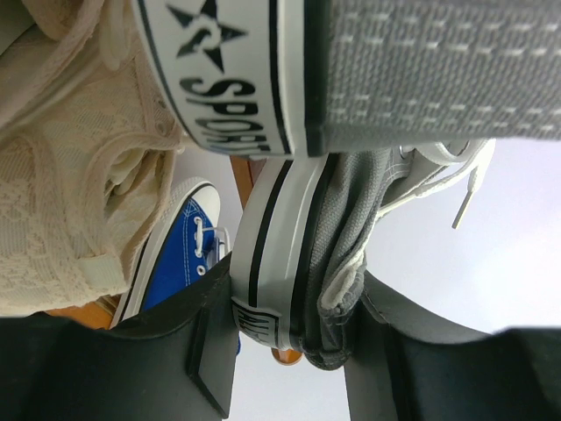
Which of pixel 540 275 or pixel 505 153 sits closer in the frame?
pixel 505 153

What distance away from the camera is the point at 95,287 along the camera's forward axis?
13.0 cm

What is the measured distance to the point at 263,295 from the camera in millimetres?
104

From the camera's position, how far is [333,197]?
0.101 metres

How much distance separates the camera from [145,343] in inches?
1.84

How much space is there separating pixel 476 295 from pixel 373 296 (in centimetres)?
44.2

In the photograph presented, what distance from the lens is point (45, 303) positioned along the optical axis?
127 mm

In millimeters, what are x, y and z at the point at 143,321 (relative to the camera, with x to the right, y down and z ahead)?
(-30, 23, 71)

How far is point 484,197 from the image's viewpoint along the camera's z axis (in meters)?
0.399

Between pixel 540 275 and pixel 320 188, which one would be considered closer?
pixel 320 188

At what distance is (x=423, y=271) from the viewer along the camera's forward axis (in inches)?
17.68

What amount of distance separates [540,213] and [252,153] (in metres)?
0.455

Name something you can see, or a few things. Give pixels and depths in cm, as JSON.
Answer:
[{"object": "blue sneaker", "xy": [175, 253], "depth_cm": 30.6}]

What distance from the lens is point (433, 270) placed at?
44.7 cm

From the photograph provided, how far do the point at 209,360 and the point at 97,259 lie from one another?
0.068m

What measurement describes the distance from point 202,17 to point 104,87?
0.136 m

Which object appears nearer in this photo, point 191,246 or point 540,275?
point 191,246

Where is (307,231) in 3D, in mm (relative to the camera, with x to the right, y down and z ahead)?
(7, 6, 101)
